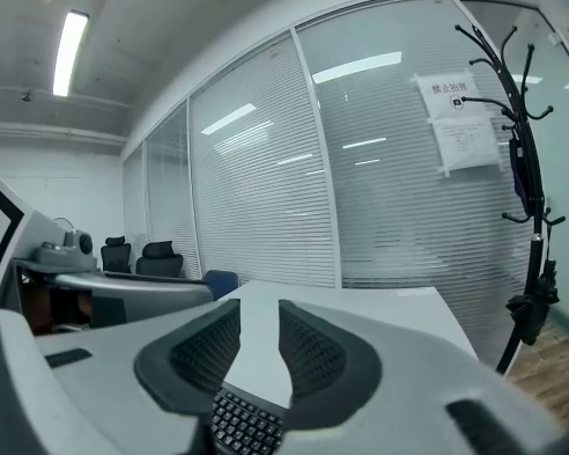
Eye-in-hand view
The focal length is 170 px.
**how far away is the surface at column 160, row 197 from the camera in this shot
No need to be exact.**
~1.62m

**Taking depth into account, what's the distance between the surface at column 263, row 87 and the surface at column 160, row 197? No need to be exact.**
~1.56m

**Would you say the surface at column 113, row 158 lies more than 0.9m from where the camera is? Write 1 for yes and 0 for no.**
1

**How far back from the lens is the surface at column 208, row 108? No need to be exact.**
~1.15m

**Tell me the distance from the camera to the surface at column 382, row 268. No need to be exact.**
~0.78m

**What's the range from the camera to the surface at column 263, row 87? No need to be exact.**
~0.92m

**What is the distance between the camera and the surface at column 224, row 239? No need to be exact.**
~1.19m

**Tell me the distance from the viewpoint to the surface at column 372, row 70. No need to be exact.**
~0.65m

